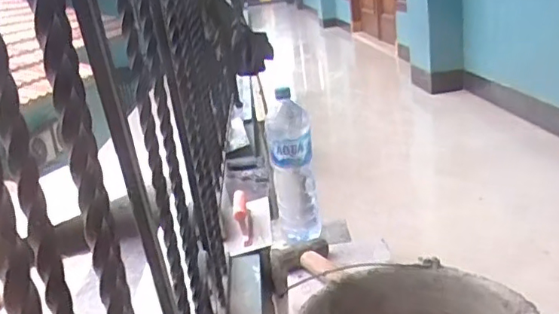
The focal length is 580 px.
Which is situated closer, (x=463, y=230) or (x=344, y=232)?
(x=344, y=232)

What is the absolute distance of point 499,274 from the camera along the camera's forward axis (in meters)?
1.22

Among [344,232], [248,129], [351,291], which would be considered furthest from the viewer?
[248,129]

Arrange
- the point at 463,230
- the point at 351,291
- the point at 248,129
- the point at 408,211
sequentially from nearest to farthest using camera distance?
the point at 351,291
the point at 463,230
the point at 408,211
the point at 248,129

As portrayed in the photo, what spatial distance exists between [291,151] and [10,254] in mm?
856

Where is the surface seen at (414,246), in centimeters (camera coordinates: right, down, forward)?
(32.0, 21.2, 135.7)

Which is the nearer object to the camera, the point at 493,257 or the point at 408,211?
the point at 493,257

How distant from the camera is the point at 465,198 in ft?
4.80

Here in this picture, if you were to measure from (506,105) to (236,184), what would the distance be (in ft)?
4.26

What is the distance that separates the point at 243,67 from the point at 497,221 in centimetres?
158.2

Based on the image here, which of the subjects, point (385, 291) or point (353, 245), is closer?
point (385, 291)

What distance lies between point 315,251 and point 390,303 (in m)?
0.40

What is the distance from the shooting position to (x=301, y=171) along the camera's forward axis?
111.9 cm

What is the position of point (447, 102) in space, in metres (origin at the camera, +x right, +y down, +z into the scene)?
(0.728, -0.238, 2.484)

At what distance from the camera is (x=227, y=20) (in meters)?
2.62

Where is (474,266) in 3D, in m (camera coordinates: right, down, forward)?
(0.432, 0.241, 1.262)

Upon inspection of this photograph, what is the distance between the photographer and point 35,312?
0.25 metres

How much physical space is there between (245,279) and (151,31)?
59.6 cm

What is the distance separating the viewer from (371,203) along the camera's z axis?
64.31 inches

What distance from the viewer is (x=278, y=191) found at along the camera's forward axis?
45.45 inches

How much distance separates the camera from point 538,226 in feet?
4.19

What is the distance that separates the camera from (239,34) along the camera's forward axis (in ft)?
8.47

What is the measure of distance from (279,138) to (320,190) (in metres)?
0.54
